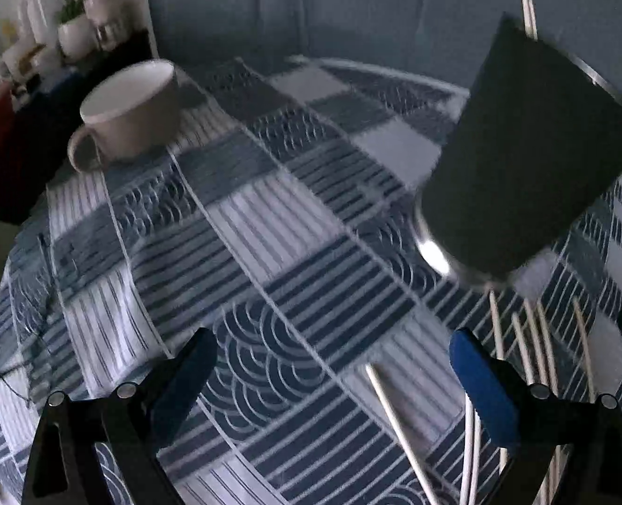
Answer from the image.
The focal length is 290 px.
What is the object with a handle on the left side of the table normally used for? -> It is a mug, normally used for drinking hot drinks such as coffee or tea.
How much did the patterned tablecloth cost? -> The photo can't show its price.
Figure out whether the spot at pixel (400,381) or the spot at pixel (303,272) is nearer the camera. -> spot at pixel (400,381)
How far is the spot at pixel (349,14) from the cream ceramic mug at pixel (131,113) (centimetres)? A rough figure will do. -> 29
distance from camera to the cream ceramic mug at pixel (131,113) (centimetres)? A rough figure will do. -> 19
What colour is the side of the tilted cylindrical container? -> The side of the container is black or very dark grey.
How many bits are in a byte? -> Eight bits
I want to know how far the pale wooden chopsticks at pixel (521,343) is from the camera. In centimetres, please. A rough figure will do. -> 17
